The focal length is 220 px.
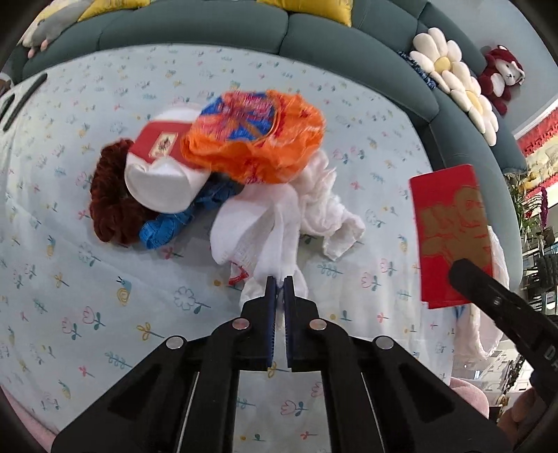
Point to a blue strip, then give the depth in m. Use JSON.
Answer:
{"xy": [167, 227], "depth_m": 0.135}

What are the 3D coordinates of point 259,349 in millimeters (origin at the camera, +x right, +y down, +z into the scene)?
(-7, 42, 65)

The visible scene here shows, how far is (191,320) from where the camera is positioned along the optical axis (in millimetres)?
134

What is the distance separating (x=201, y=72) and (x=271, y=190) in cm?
22.4

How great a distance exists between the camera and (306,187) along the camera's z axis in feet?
0.516

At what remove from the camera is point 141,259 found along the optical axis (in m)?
0.137

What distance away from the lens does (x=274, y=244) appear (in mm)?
125

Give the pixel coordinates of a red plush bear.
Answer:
(502,76)

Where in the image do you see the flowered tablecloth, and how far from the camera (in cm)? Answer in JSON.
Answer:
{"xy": [104, 296], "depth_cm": 11.7}

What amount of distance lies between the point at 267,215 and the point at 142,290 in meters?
0.107

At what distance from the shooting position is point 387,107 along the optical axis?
1.044ft

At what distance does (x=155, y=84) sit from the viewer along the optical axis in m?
0.195

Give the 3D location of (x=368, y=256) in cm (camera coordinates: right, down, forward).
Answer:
(8.6, 2.9, 19.4)

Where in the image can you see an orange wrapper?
(258,139)

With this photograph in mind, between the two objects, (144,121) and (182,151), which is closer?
(182,151)

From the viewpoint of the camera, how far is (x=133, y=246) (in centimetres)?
13.7

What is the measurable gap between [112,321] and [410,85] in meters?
1.005

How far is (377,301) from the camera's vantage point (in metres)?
0.180

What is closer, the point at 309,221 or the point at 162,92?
the point at 309,221

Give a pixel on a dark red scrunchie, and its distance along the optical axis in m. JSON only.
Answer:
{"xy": [107, 206], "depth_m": 0.121}

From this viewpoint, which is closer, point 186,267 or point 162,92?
point 186,267

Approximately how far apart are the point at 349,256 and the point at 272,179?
0.361 ft
